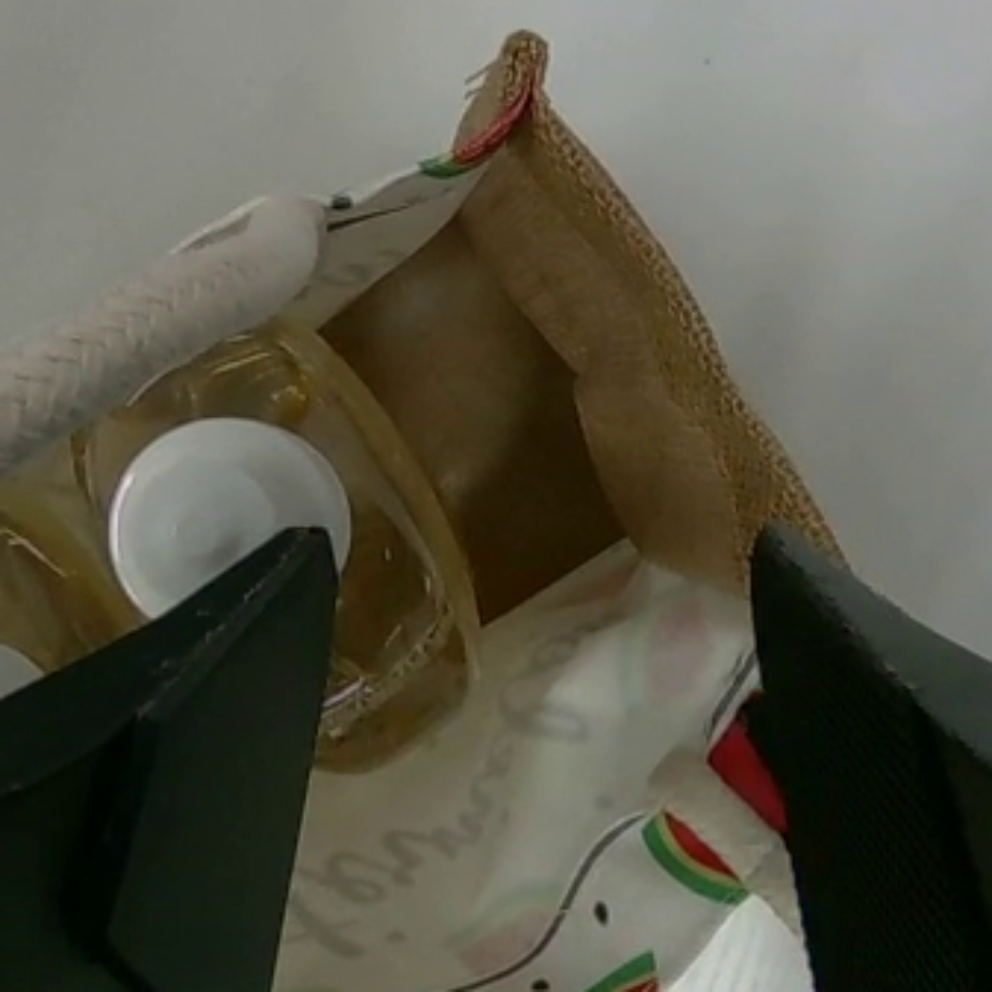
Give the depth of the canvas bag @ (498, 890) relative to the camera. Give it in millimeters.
236 mm
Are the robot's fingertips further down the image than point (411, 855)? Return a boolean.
false
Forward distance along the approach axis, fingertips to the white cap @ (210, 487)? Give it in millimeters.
6 mm
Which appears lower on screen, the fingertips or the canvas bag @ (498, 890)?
the canvas bag @ (498, 890)
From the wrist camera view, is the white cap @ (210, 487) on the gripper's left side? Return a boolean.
true
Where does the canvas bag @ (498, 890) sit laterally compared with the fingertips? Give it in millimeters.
left: 6 mm
